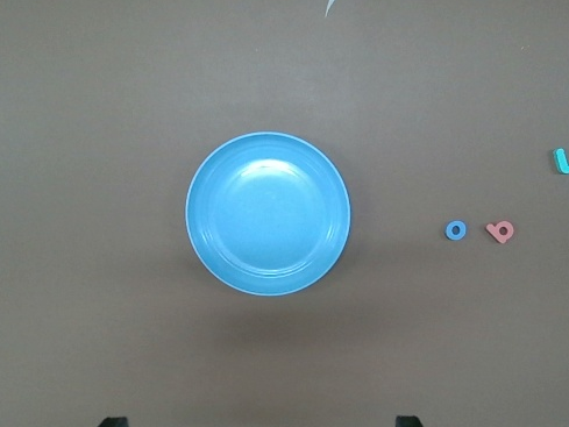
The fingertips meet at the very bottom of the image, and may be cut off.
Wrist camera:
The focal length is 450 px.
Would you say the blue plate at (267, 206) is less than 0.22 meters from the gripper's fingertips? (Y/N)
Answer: N
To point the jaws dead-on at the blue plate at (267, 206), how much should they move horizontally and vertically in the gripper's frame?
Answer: left by 0.021 meters / up by 0.087 meters
